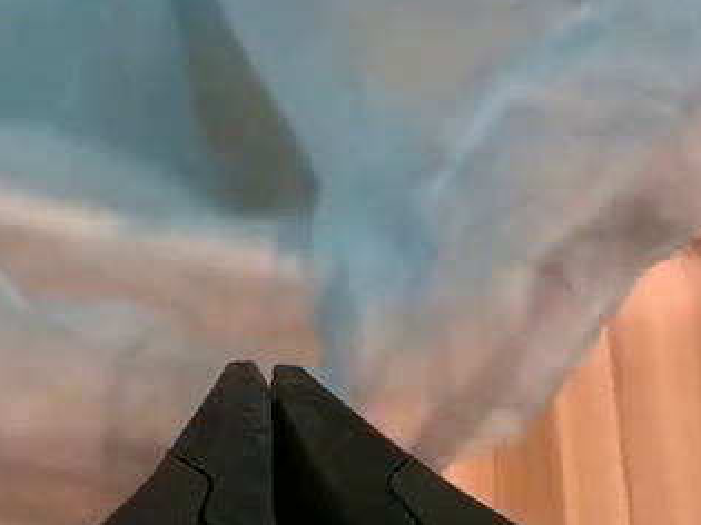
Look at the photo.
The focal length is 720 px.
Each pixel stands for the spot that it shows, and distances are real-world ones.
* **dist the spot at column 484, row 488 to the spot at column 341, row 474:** 16.4 inches.
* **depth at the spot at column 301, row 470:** 3.1 inches.
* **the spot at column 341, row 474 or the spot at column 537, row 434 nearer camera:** The spot at column 341, row 474.
